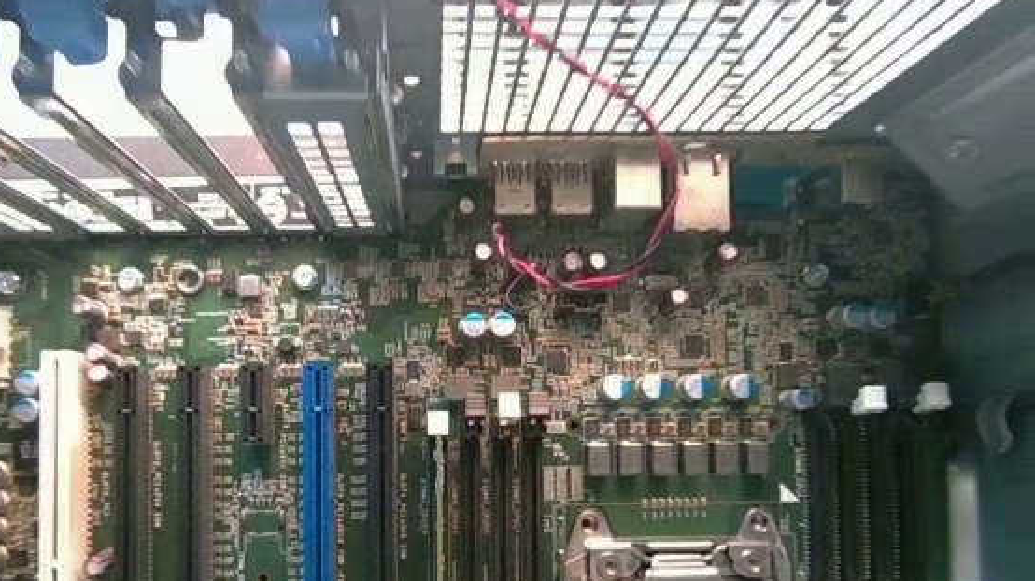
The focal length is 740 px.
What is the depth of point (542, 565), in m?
0.241
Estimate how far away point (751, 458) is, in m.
0.239
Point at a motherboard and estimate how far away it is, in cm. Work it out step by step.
Position in the image: (389, 481)
Endpoints: (9, 504), (900, 495)
Apparent size = √((900 − 9)² + (504 − 495)²) = 891 px
Physical size ≈ 29.6 cm
Depth = focal length × physical size ÷ apparent size = 740 × 29.6 ÷ 891 = 24.6 cm
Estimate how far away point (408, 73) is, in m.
0.173
